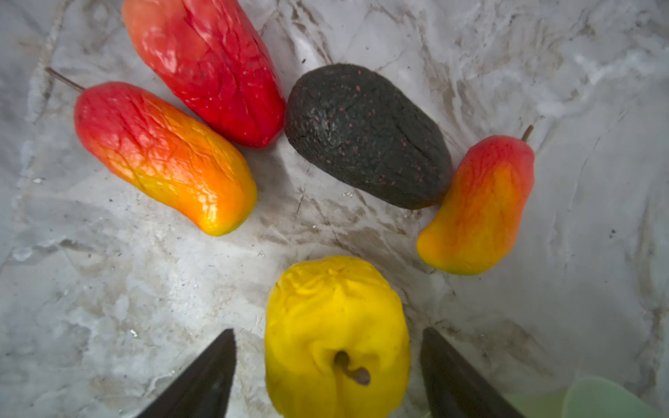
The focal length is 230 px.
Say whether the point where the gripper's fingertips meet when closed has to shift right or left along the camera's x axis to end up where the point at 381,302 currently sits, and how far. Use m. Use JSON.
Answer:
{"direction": "right", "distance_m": 0.019}

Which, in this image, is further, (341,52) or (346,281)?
(341,52)

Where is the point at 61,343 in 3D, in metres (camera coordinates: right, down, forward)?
(-0.141, 0.069, 0.124)

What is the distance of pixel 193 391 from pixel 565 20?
0.285 metres

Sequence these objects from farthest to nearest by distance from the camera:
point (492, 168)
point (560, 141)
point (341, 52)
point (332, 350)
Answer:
1. point (560, 141)
2. point (341, 52)
3. point (492, 168)
4. point (332, 350)

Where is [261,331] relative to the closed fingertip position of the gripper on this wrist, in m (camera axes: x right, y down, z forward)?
(-0.039, 0.019, 0.044)

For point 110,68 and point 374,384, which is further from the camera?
point 110,68

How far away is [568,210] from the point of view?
0.549 feet

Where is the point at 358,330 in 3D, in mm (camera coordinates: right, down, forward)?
(10, 40, 80)

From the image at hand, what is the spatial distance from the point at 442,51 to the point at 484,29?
3.4 cm

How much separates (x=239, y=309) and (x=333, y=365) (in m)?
0.077

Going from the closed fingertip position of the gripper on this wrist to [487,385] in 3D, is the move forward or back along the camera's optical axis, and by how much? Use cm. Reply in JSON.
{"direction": "back", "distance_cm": 2.9}

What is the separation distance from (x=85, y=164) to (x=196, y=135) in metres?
0.078

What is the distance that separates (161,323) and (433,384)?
0.455ft

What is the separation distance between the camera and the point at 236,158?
0.110 meters

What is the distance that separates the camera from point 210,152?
0.100 m

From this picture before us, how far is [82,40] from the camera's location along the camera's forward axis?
4.87 inches

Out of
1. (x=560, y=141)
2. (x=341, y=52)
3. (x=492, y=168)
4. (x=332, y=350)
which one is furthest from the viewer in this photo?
(x=560, y=141)

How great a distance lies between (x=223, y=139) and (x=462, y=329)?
0.591ft

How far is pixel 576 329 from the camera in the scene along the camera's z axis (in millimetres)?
169

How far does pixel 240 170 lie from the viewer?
10.9 centimetres

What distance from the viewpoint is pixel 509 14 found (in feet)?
0.521

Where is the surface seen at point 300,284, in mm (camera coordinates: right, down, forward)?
(-11, 28, 89)

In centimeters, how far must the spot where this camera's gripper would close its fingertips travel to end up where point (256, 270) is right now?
6.1

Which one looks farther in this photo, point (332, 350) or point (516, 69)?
point (516, 69)

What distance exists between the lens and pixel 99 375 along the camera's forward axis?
0.414 feet

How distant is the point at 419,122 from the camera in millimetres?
106
